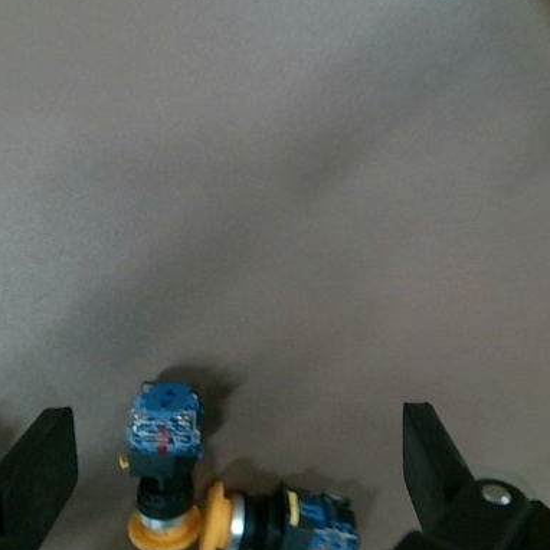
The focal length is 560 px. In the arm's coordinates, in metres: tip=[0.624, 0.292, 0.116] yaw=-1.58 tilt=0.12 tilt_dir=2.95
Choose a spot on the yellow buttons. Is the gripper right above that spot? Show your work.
Yellow buttons: pixel (216, 526)
Spot straight below the gripper: (258, 275)
Gap right in the image ≈ -0.022 m
Gap up in the image ≈ -0.124 m
Image right, in the arm's axes = (cos(yaw), sin(yaw)) = (cos(-1.58), sin(-1.58)) = (-0.009, -1.000)
Image up, in the arm's axes = (-sin(yaw), cos(yaw)) = (1.000, -0.009)
Move = gap right · image right + gap up · image up = -0.022 · (-0.009, -1.000) + (-0.124) · (1.000, -0.009) = (-0.124, 0.023) m
Goal = tip + move = (0.624, 0.292) + (-0.124, 0.023) = (0.500, 0.315) m
Length of the move = √((-0.124)² + 0.023²) = 0.126 m
Lined up (within 0.02 m)? 0.126 ≥ 0.02, so no
